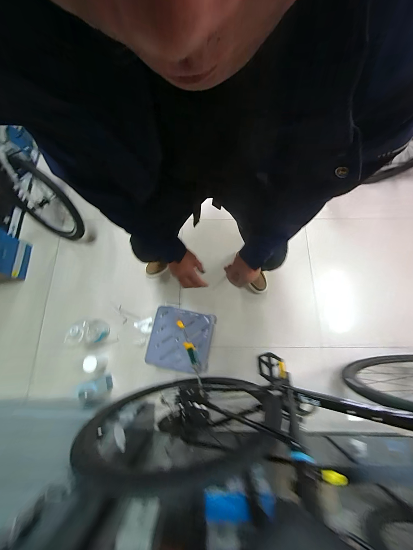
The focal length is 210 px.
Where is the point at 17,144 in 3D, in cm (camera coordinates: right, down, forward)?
(-79.5, -55.1, 87.9)

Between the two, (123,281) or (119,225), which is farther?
(123,281)

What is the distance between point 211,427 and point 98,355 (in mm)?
689

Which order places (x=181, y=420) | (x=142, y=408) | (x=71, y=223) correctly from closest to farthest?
(x=181, y=420), (x=142, y=408), (x=71, y=223)

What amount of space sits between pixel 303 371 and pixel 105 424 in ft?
3.33

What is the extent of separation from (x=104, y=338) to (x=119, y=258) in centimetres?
46.8

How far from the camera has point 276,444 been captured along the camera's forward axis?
57.1 cm

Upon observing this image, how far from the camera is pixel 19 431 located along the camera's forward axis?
83.1cm

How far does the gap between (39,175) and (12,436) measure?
1.07m

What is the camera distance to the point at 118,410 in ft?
2.63

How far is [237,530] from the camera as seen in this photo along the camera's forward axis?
0.66 metres

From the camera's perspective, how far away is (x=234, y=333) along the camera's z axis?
117.1 cm

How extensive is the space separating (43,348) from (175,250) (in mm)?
1004

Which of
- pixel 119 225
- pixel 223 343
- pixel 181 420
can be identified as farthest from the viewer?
pixel 223 343

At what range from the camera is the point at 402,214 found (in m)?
1.41

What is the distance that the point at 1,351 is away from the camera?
1.11 m

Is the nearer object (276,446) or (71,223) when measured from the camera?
(276,446)

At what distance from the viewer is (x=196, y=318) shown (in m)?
0.95

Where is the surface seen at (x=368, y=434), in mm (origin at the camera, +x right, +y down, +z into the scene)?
(782, 771, 1006)

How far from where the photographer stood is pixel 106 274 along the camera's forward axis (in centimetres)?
122.1

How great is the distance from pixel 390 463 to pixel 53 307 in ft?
5.82

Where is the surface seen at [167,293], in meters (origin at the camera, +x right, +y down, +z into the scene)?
(-0.223, 0.106, 1.197)
